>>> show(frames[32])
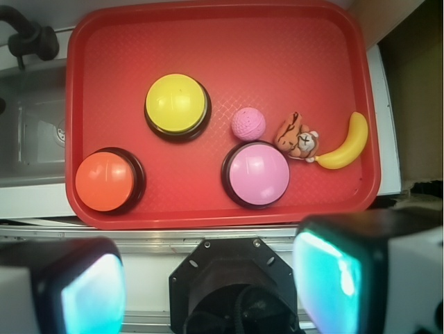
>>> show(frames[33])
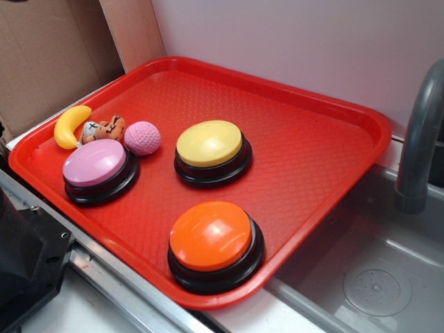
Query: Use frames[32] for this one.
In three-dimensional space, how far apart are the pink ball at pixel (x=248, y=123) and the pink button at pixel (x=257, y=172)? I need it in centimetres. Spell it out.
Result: six centimetres
